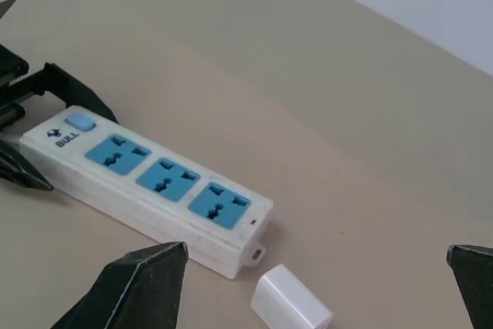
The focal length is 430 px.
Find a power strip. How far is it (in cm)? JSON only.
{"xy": [95, 160], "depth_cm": 28.9}
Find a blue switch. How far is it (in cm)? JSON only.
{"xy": [78, 120], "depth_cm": 30.7}
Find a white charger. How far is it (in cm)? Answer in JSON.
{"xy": [294, 313], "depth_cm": 25.5}
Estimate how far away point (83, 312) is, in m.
0.07
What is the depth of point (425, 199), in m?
0.41
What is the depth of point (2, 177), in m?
0.29
